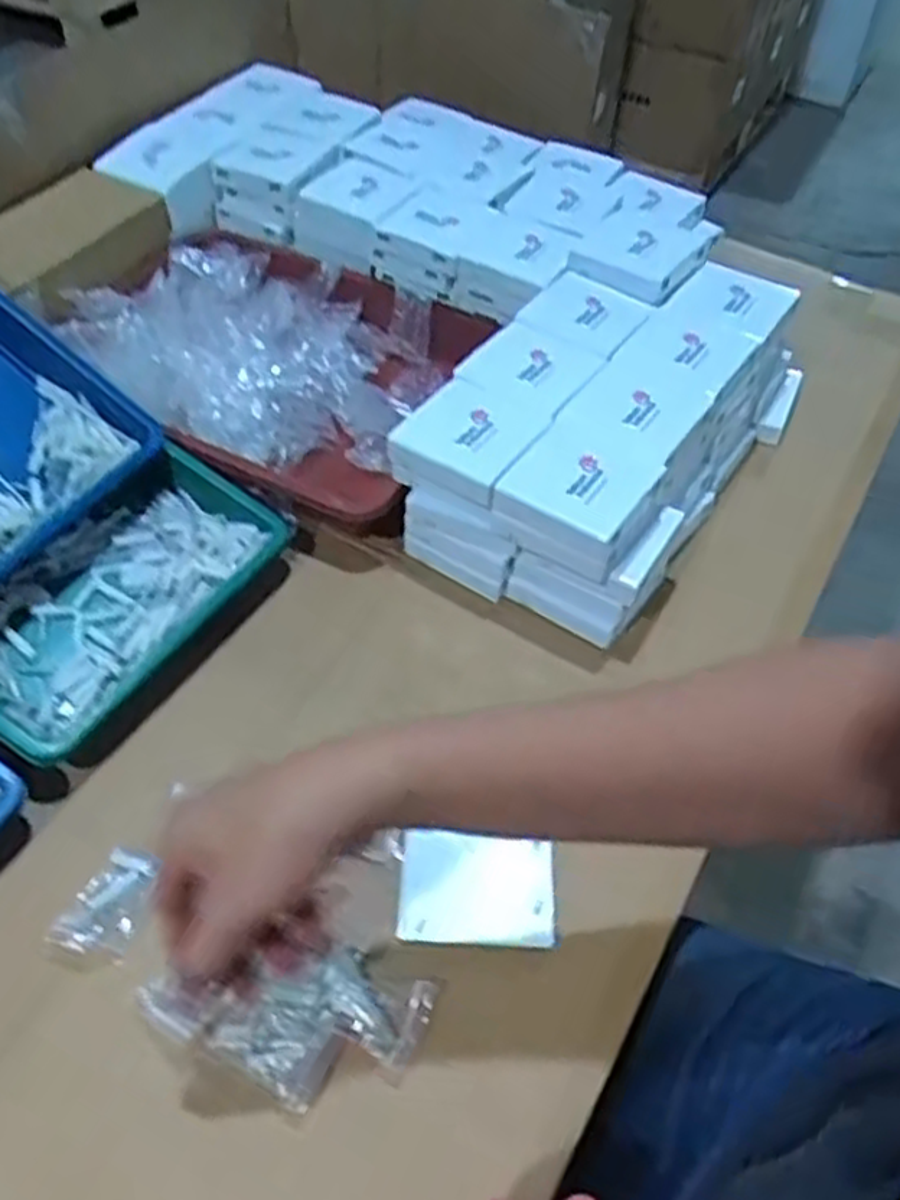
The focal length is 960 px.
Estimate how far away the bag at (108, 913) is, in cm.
52.7
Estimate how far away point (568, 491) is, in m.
0.61
